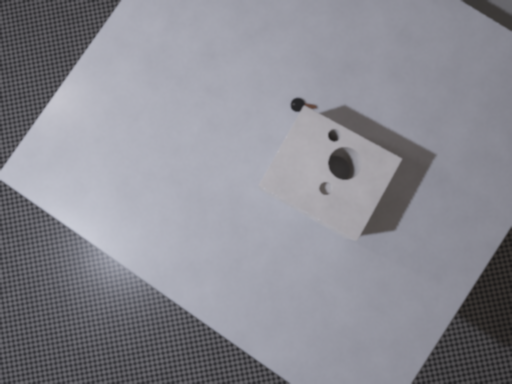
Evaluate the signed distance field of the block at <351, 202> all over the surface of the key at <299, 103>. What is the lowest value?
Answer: Around 12 mm
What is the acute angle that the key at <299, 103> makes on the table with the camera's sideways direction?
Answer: Around 10°
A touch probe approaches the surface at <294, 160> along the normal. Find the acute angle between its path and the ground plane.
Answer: Around 90°
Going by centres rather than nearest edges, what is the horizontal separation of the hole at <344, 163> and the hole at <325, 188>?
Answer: Around 44 mm
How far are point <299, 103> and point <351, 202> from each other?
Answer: Around 188 mm
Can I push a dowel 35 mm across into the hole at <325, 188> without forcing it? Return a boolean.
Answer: False
